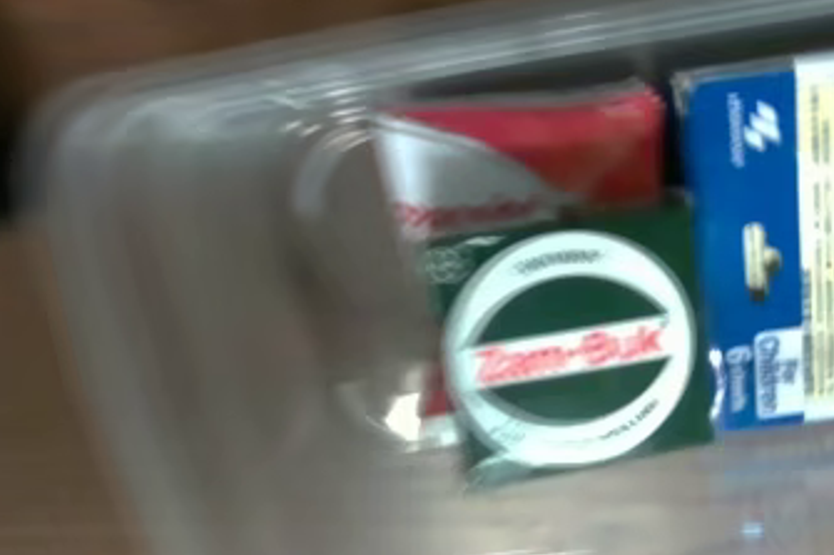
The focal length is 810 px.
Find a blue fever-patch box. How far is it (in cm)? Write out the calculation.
Pixel: (738, 103)
Endpoints: (735, 74), (748, 427)
Size in the image = √((748 - 735)² + (427 - 74)²) = 353 px
Physical size ≈ 9.5 cm
Depth = focal length × physical size / size in the image = 810 × 9.5 / 353 = 21.8 cm
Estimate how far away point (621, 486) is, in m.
0.27
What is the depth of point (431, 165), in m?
0.20
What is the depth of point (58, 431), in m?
0.27
